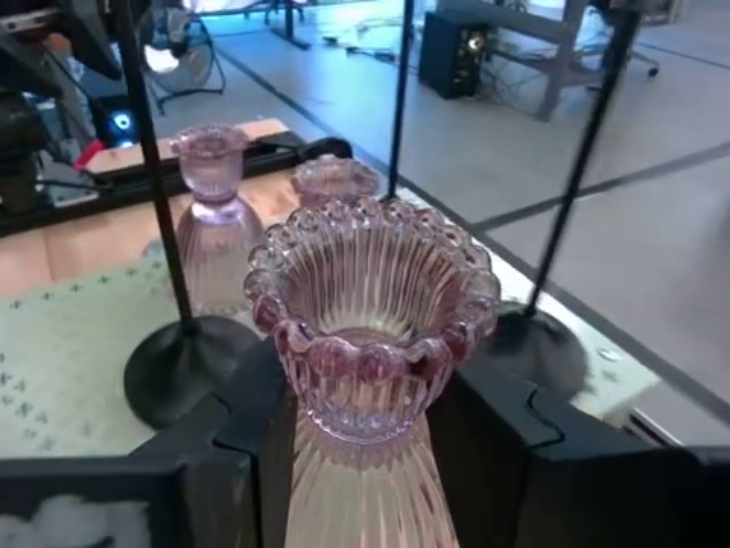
By my estimate, point (187,361) is 0.7ft from the camera.
Measured from the camera, point (505,105) is 10.9ft away.
Comparing point (324,38) and point (648,522), the more distant object is point (324,38).
The range from the camera to point (656,332) is 5.7ft.
Comparing how far point (333,32) and point (452,213) are from the camera, the nearer is point (452,213).
The real-world distance between point (452,213) and point (187,361) is approximately 6.9ft.
